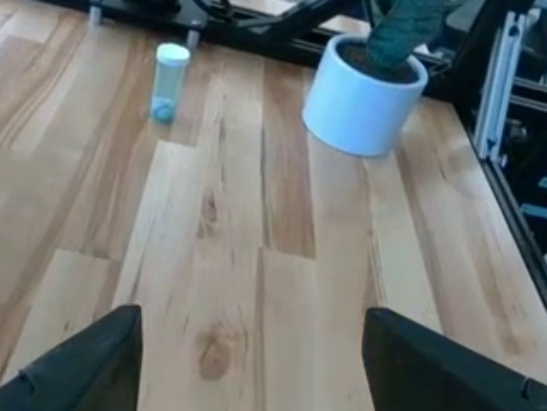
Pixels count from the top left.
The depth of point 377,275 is 16.4 in.
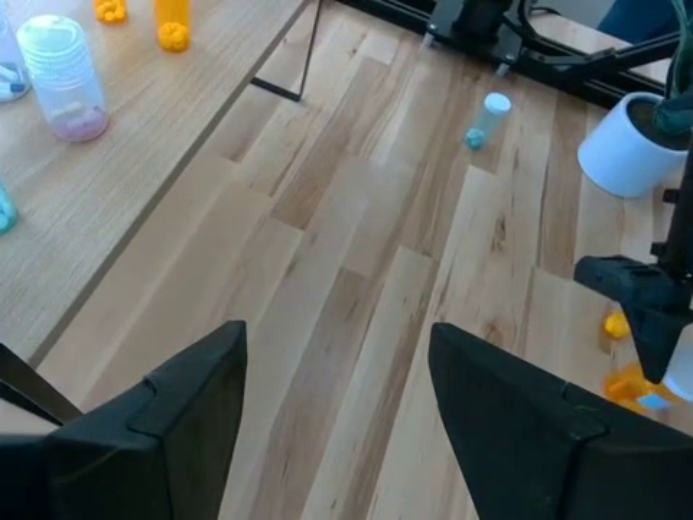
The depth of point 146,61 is 12.2 in.
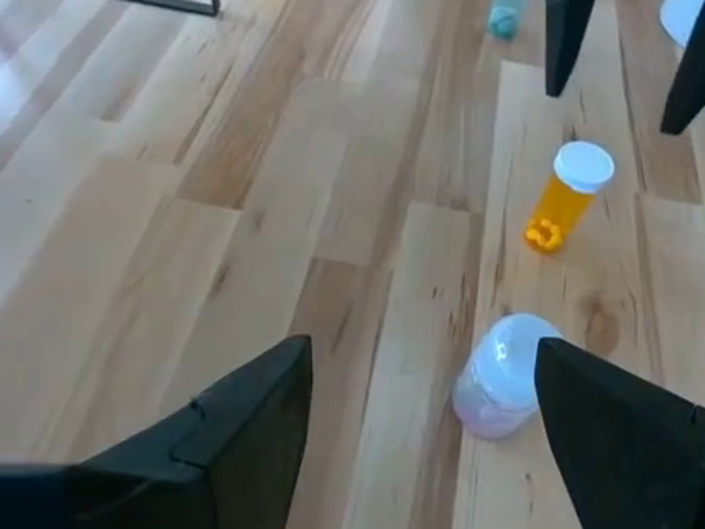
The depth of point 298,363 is 3.6 in.
